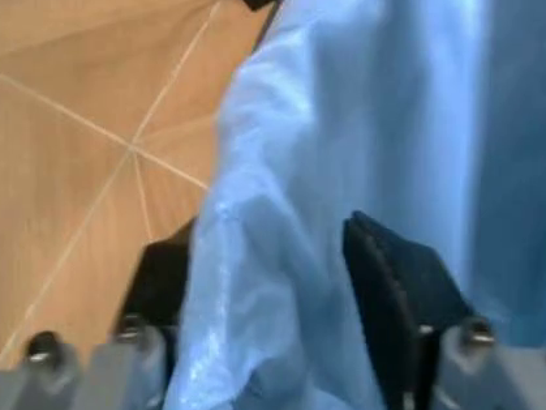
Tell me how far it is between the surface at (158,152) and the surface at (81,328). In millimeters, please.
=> Roughly 128mm in a straight line.
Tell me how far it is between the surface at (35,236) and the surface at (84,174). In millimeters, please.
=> Roughly 55mm in a straight line.
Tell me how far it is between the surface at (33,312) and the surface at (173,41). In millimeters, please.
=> Roughly 231mm in a straight line.
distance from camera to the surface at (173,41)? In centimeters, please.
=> 42.1cm or so.
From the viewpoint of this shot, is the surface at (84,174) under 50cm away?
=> Yes
